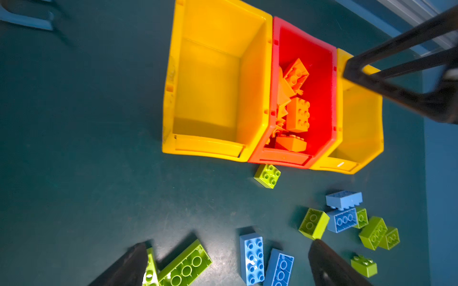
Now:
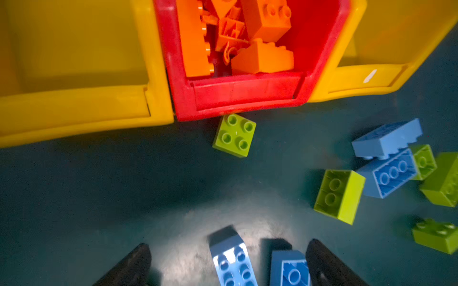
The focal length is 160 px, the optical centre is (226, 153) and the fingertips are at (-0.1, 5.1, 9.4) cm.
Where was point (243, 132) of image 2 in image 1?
[274, 175]
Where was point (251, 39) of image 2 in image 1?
[287, 130]
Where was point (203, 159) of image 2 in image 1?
[247, 183]
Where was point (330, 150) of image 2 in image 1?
[313, 197]
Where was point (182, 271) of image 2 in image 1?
[221, 246]
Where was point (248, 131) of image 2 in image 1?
[277, 175]
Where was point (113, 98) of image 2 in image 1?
[229, 146]
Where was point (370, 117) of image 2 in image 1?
[338, 183]
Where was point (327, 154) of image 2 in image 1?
[311, 199]
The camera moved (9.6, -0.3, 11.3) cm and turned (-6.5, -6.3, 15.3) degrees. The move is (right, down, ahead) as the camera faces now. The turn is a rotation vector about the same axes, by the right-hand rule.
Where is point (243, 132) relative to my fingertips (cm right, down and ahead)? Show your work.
Match in image 1: (274, 175)
Lens distortion: small
Without the rotation = (274, 175) rotated by (6.5, 6.3, -15.3) degrees = (295, 141)
Disparity in x = 295 - 243 = 52 px
Pixels from centre = 295 - 226 = 69 px
Depth = (focal length * move right - pixels from centre * move ahead) / disparity = (160 * 9.6 - 69 * 11.3) / 52 = (1536 - 779.7) / 52 = 756.3 / 52 = 14.5 cm
Right of the camera = (x - centre x) * depth / focal length = (243 - 226) * 14.5 / 160 = 1.5 cm
Down from the camera = (y - centre y) * depth / focal length = (132 - 153) * 14.5 / 160 = -1.9 cm
From the fingertips = (right, down, depth) - fingertips = (1.5, -1.9, 14.5) - (-0.1, 5.1, 9.4) = (1.6, -7.0, 5.1) cm
Would the fingertips close on that exact spot? no
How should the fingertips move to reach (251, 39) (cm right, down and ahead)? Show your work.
Match in image 1: (287, 130)
Lens distortion: small
Without the rotation = (287, 130) rotated by (6.5, 6.3, -15.3) degrees = (299, 91)
Disparity in y = 91 - 39 = 52 px
Pixels from centre = 91 - 153 = -62 px
Depth = (focal length * move down - pixels from centre * move ahead) / disparity = (160 * (-0.3) - (-62) * 11.3) / 52 = (-48 - (-700.6)) / 52 = 652.6 / 52 = 12.6 cm
Right of the camera ≈ 2.0 cm
Down from the camera ≈ -8.4 cm
From the fingertips = (right, down, depth) - fingertips = (2.0, -8.4, 12.6) - (-0.1, 5.1, 9.4) = (2.1, -13.5, 3.2) cm
Would the fingertips close on that exact spot? no
